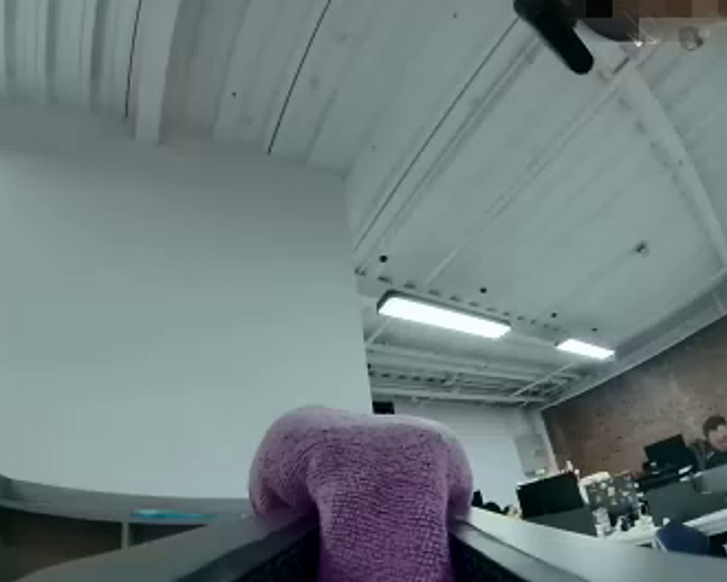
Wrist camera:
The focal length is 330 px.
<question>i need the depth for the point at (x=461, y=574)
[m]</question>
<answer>Around 0.071 m.</answer>
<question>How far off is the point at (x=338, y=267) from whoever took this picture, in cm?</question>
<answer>Roughly 138.6 cm.</answer>
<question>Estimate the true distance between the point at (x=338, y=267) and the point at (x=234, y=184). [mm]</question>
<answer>They're about 600 mm apart.</answer>
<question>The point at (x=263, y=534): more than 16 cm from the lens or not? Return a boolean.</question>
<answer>False</answer>
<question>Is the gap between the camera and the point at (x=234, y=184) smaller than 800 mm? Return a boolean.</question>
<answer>False</answer>
